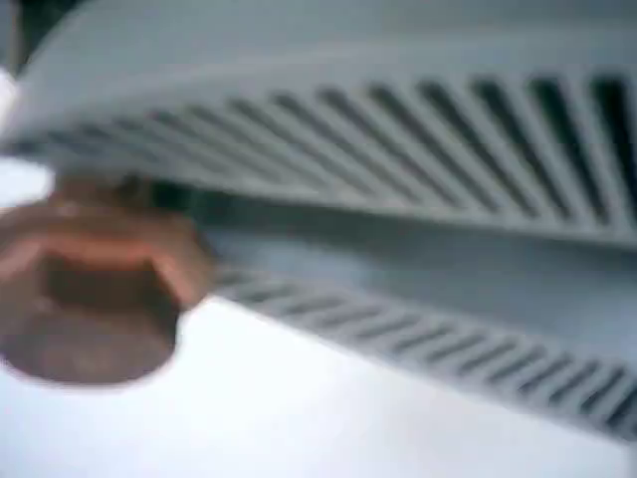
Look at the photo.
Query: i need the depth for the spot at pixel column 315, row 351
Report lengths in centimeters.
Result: 22.8 cm
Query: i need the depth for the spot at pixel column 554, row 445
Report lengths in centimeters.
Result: 20.6 cm
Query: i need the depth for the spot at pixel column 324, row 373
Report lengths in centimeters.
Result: 22.1 cm
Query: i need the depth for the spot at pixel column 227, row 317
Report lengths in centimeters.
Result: 23.7 cm
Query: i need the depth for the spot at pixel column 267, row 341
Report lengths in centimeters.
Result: 23.0 cm
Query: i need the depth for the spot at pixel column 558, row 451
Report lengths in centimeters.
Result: 20.5 cm
